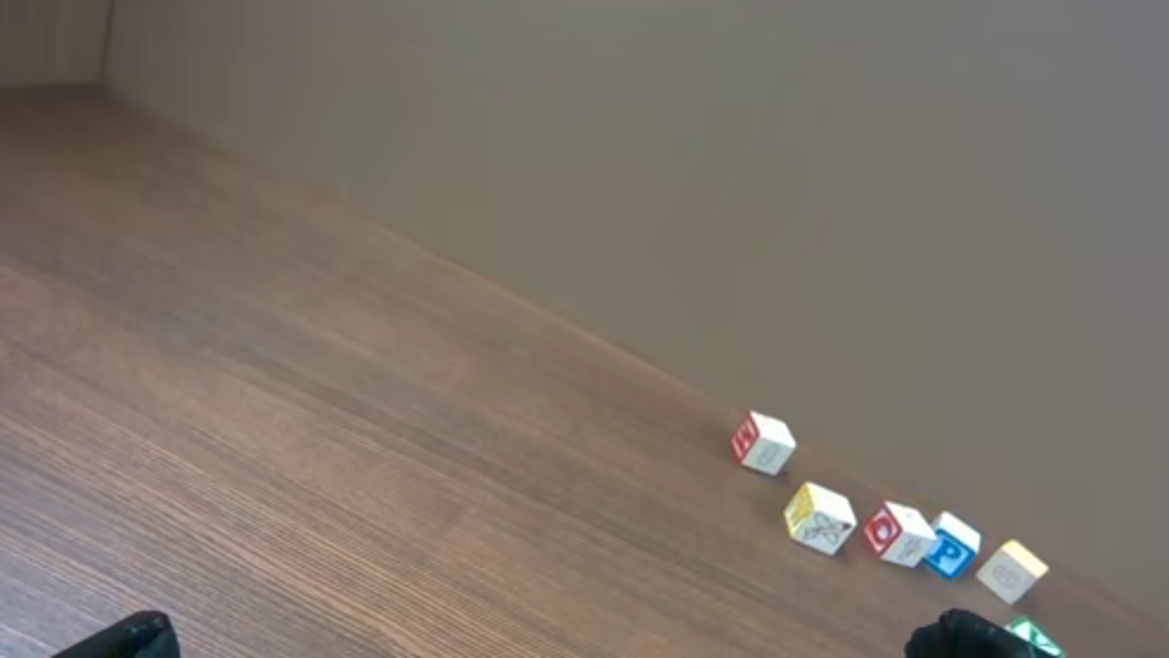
For a two-finger grasp, how wide is the pale cube located at (819, 512)? Measure in mm.
=> The pale cube located at (819, 512) is roughly 40 mm across.
please estimate depth for the pale cube located at (819, 512)
Measure in mm.
=> The distance between the camera and the pale cube located at (819, 512) comes out to 482 mm.
Depth of the red-lettered cube located at (760, 439) from the viewer? Measure in mm.
=> The red-lettered cube located at (760, 439) appears at a camera distance of 537 mm.
